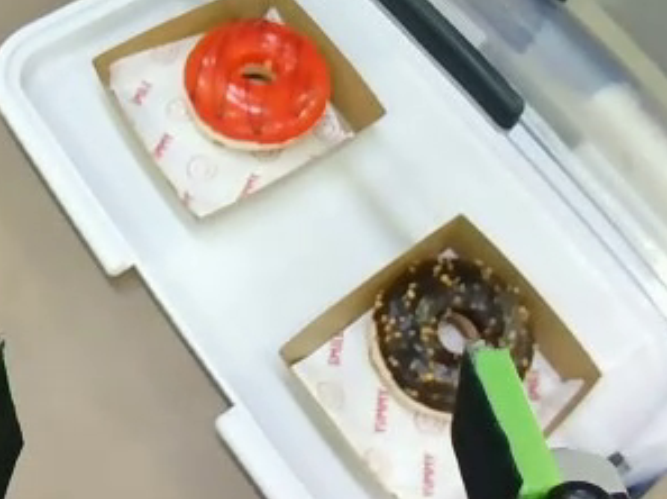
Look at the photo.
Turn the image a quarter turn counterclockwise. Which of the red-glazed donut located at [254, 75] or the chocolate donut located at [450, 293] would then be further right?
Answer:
The chocolate donut
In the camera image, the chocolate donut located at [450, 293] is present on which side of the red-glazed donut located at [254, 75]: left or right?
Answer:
Right
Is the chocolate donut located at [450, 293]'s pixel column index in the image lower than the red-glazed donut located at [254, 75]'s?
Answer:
No
